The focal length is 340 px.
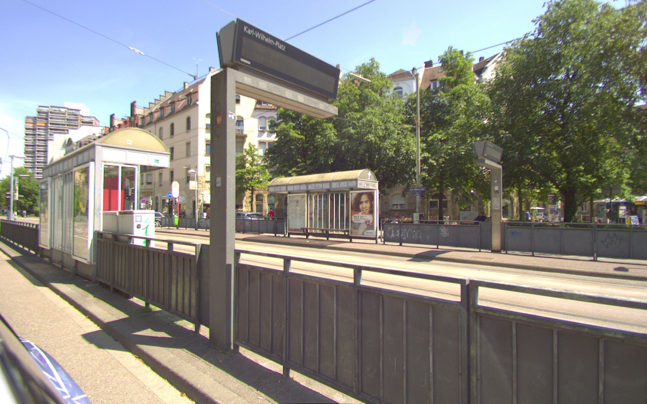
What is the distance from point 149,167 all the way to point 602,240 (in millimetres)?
11537

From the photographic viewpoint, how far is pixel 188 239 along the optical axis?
18360 millimetres

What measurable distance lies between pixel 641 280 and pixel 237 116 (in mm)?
8537

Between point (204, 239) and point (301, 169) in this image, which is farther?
point (301, 169)

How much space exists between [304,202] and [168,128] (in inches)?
1646

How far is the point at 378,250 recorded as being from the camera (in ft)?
36.5

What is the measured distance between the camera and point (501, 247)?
34.3 ft

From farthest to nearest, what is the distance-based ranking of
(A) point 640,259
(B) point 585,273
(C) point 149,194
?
(C) point 149,194, (A) point 640,259, (B) point 585,273

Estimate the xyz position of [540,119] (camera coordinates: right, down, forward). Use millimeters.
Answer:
(11082, -3961, 16776)

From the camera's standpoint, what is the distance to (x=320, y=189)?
13643 mm

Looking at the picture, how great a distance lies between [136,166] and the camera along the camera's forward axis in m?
8.29

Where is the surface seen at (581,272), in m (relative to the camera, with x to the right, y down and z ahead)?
(5.91, 1.56, 7.55)

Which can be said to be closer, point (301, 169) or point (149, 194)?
point (301, 169)

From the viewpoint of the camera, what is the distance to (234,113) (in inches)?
127

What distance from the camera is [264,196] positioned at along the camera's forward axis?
4564cm

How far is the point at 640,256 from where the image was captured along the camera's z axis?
8289 mm

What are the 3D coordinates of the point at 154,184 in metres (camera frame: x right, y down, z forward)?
(-25.94, -2.42, 53.08)

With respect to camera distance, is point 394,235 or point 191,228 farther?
point 191,228

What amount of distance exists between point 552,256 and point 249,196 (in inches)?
1551

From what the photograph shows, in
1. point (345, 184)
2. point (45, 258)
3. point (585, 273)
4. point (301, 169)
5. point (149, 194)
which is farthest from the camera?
point (149, 194)

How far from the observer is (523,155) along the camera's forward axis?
55.7 feet

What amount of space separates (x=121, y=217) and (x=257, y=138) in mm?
41594

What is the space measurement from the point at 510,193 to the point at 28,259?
1707 inches
